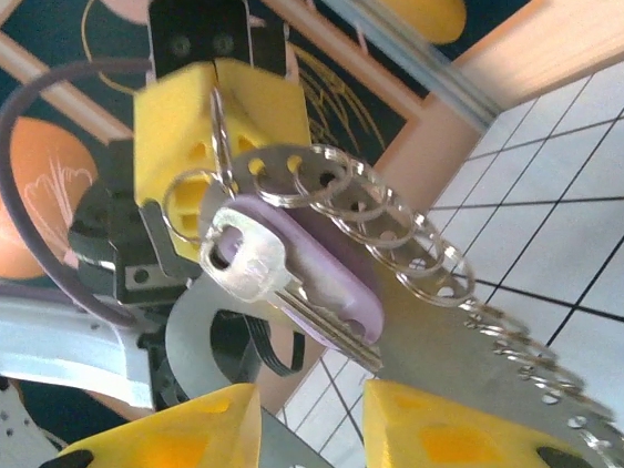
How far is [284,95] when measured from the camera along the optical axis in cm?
12.0

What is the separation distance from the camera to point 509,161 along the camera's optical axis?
1.905 feet

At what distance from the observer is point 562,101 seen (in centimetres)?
55.7

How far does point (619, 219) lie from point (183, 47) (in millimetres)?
337

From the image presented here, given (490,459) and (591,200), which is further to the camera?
(591,200)

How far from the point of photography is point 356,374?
0.554m

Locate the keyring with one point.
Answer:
(448,299)

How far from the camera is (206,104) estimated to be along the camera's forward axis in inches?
4.09

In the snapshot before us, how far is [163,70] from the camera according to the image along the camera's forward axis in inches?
7.00

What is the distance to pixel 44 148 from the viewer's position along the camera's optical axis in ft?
2.274

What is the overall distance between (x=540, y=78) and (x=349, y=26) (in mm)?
319

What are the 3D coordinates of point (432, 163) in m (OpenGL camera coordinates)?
(0.213, 0.124, -0.779)

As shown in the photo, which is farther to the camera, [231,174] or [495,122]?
[495,122]

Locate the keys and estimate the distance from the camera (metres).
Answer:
(282, 276), 0.106 metres

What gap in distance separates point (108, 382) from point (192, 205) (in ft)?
0.689

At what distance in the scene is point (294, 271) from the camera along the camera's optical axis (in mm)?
105

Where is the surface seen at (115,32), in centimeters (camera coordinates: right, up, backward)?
(-31.9, 32.7, -70.4)

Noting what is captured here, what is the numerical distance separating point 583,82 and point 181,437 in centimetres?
62.8

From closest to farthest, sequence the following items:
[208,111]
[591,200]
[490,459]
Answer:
[490,459] < [208,111] < [591,200]
